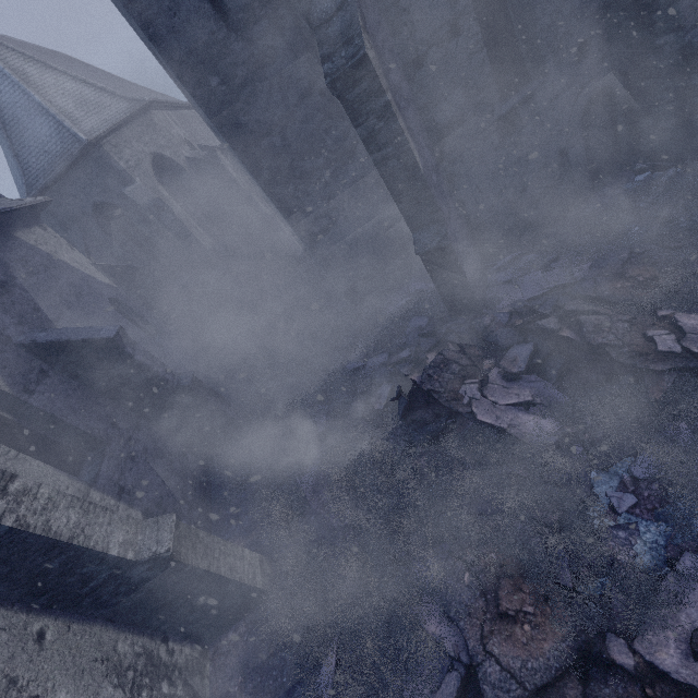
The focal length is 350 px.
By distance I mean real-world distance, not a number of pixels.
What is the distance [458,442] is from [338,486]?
2262mm

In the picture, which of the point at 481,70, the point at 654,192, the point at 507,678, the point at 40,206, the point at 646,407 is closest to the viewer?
the point at 507,678

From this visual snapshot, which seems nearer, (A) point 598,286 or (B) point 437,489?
(B) point 437,489

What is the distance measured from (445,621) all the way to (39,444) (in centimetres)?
705

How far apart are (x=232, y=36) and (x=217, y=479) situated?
31.3 ft

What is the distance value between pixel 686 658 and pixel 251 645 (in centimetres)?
510

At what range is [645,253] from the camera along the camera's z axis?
576cm

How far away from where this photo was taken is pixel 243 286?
1359 cm

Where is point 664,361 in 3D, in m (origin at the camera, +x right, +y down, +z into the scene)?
(3.93, 0.16, 4.34)

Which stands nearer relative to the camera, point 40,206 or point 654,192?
point 654,192

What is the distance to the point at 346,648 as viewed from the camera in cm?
435

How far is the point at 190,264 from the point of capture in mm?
13719

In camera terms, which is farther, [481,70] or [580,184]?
[580,184]

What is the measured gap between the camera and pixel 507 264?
24.5 feet

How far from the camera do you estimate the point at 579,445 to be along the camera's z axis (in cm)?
462

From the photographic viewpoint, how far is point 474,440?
17.6ft

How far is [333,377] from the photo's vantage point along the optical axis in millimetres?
8188

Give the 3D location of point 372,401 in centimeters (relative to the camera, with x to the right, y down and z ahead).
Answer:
(45, 102, 675)

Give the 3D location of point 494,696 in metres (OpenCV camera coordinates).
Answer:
(1.37, 3.26, 3.27)

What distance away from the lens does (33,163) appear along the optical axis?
11.3 m

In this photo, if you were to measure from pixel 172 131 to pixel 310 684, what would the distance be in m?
16.6

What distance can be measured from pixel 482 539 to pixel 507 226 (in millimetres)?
6263

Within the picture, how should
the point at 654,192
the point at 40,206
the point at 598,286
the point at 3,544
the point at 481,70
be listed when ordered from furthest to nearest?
1. the point at 40,206
2. the point at 654,192
3. the point at 481,70
4. the point at 598,286
5. the point at 3,544
